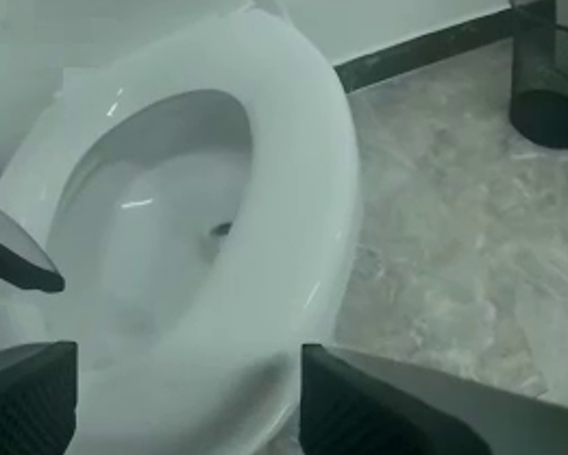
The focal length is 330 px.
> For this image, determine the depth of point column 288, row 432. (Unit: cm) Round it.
46 cm
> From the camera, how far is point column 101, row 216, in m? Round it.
0.33 m
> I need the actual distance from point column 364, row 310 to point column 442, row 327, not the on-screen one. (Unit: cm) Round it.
12 cm
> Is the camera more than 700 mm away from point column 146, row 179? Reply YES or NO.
NO
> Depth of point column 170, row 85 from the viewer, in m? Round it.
0.34 m
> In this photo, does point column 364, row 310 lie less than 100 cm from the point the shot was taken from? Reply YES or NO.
YES
